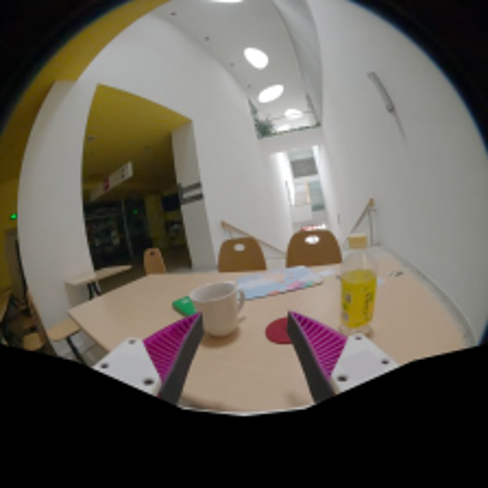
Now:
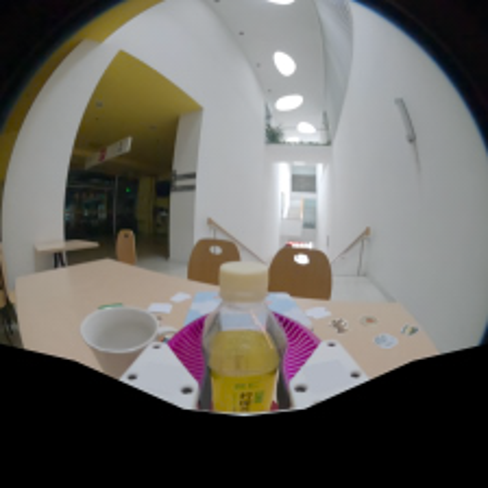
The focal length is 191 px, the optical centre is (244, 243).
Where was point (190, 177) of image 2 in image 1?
[196, 187]
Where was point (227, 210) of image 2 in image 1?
[237, 209]
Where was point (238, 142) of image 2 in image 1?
[232, 144]
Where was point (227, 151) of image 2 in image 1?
[224, 154]
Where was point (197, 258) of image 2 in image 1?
[223, 257]
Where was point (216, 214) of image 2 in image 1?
[228, 216]
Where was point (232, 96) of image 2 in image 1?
[215, 102]
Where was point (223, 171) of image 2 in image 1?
[225, 174]
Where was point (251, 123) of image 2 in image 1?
[240, 122]
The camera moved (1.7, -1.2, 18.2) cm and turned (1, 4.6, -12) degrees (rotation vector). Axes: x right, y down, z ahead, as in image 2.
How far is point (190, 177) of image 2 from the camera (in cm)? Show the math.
In image 1: (196, 187)
Lens distortion: small
Corrected for the turn = (196, 187) rotated by (-1, -4.6, 12) degrees = (192, 179)
Shift in x = 192 - 190 = 2 px, too small to triangulate
Depth ≈ 341.8 cm
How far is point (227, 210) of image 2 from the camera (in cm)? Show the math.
In image 1: (237, 209)
Lens distortion: small
Corrected for the turn = (237, 209) rotated by (-1, -4.6, 12) degrees = (229, 210)
Shift in x = 229 - 227 = 2 px, too small to triangulate
Depth ≈ 443.5 cm
